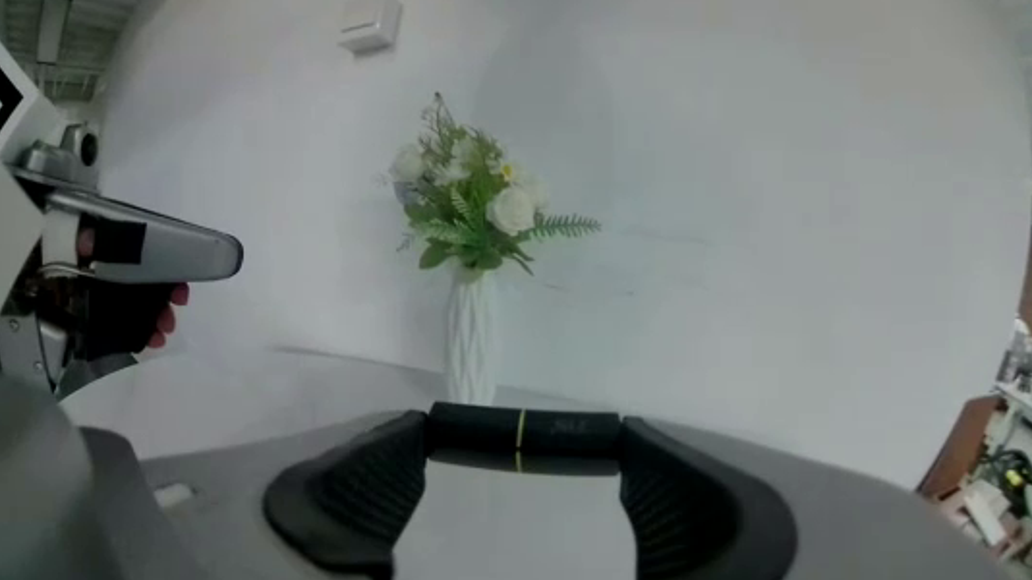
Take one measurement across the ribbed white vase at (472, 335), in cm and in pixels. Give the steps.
Actual size ≈ 5.6 cm
Endpoints: (447, 335), (495, 335)
Apparent size = 495 − 447 = 48 px
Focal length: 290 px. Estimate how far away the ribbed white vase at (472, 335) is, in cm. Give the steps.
Depth = focal length × actual size / apparent size = 290 × 5.6 / 48 = 33.8 cm
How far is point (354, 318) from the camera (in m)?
0.478
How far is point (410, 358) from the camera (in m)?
0.473
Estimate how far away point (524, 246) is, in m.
0.407
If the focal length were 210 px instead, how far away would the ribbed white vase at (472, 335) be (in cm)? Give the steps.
Depth = focal length × actual size / apparent size = 210 × 5.6 / 48 = 24.5 cm
